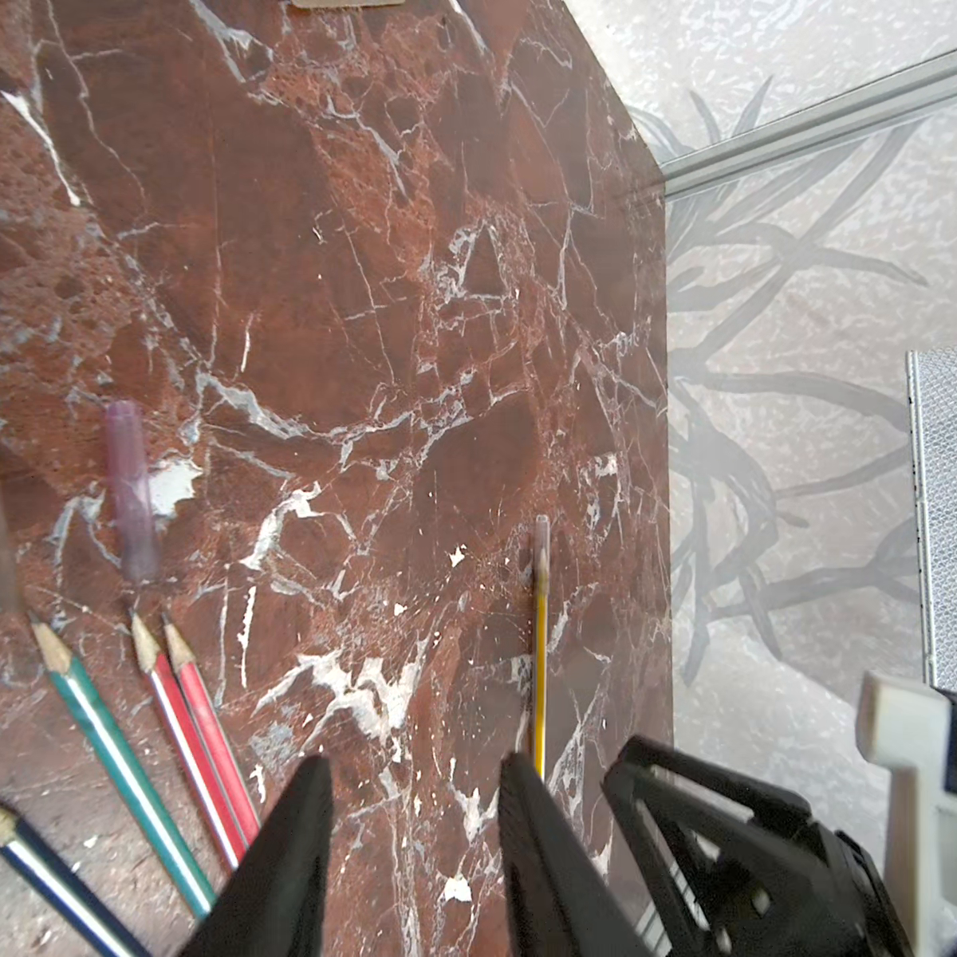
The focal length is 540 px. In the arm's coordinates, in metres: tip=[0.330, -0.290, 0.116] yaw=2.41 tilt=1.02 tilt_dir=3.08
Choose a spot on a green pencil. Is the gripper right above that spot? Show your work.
Green pencil: at (64, 669)
Going straight down, the gripper lands at: (152, 684)
Offset right in the image ≈ -0.022 m
Offset up in the image ≈ 0.008 m
Image right, in the arm's axes = (cos(yaw), sin(yaw)) = (cos(2.41), sin(2.41)) = (-0.744, 0.668)
Image up, in the arm's axes = (-sin(yaw), cos(yaw)) = (-0.668, -0.744)
Move = offset right * image right + offset up * image up = -0.022 * (-0.744, 0.668) + 0.008 * (-0.668, -0.744) = (0.011, -0.021) m
New position = tip + move = (0.330, -0.290) + (0.011, -0.021) = (0.341, -0.311) m
Distance to move = sqrt(0.011^2 + (-0.021)^2) = 0.024 m
Lined up (within 0.02 m)? 0.024 >= 0.02, so no
